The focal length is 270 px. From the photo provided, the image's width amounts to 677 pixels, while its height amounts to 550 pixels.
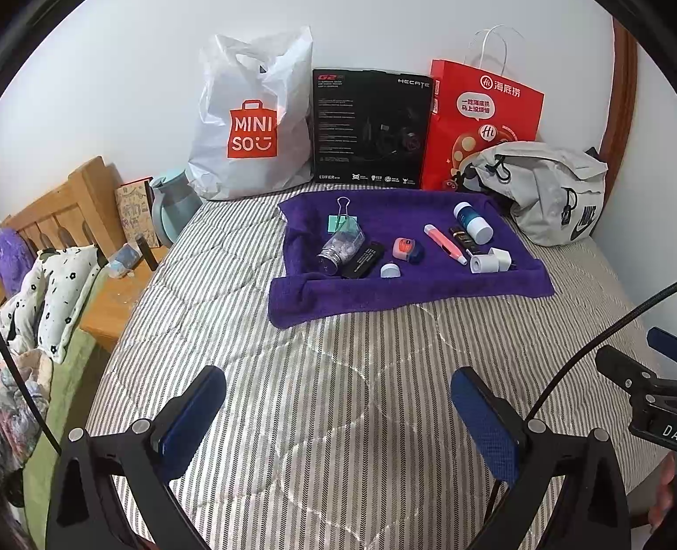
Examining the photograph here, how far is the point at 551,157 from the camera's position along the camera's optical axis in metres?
0.303

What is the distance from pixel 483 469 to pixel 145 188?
2.919ft

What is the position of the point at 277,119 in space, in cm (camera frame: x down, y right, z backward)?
(-25.0, -9.7, -37.6)

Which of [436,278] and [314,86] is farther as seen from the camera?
[314,86]

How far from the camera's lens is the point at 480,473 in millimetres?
165

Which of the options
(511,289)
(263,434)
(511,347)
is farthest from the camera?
(511,289)

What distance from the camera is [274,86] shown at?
35.9 centimetres

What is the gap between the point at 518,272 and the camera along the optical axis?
29.4 cm

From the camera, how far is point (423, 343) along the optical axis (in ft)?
0.880

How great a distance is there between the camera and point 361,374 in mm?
246

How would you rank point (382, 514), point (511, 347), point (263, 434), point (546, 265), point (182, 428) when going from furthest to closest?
point (546, 265) → point (511, 347) → point (263, 434) → point (382, 514) → point (182, 428)

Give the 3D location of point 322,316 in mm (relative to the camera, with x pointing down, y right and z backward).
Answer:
(45, -18, -293)

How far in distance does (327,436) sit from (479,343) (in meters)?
0.189

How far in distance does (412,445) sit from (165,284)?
1.223ft

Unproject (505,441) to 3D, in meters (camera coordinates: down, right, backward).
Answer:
(0.050, 0.052, -0.060)

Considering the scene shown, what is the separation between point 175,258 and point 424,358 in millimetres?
385

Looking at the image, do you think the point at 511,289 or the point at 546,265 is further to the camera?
the point at 546,265

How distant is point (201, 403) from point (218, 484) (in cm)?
16.3

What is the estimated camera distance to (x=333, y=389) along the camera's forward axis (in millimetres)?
234

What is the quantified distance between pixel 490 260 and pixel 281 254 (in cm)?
28.6

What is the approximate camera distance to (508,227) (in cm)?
37.1

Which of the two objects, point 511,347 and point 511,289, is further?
point 511,289

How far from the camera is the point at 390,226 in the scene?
0.409 meters
